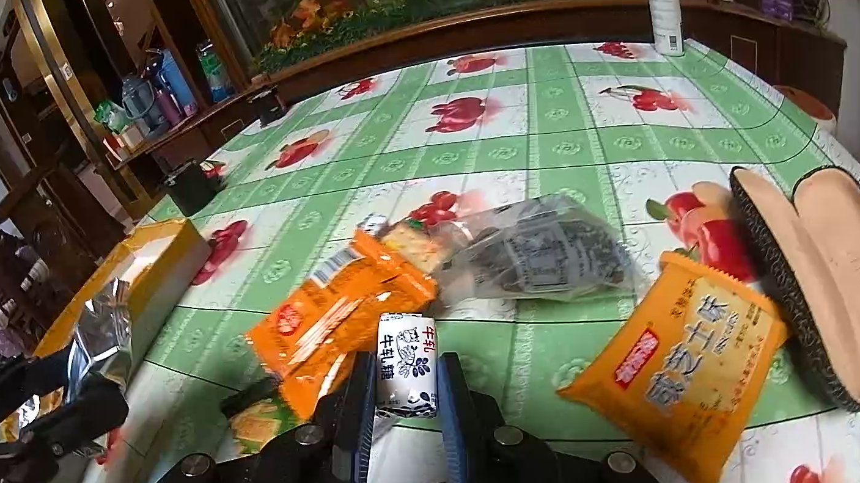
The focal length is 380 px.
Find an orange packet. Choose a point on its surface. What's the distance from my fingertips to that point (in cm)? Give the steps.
Where the fingertips would meet: pixel (404, 368), depth ~ 12.9 cm
Orange packet: pixel (330, 318), depth ~ 17.7 cm
Forward = object depth - fingertip depth = 17.7 - 12.9 = 4.8 cm
Right of the fingertips ~ -3.5 cm
Down from the fingertips ~ -1.1 cm
Distance = sqrt(forward**2 + right**2 + down**2) = sqrt(4.8**2 + (-3.5)**2 + (-1.1)**2) = 6.0 cm
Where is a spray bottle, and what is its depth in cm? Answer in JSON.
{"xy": [670, 15], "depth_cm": 31.4}
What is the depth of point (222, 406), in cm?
19.0
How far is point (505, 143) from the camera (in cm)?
29.7
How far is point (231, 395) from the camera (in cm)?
19.7
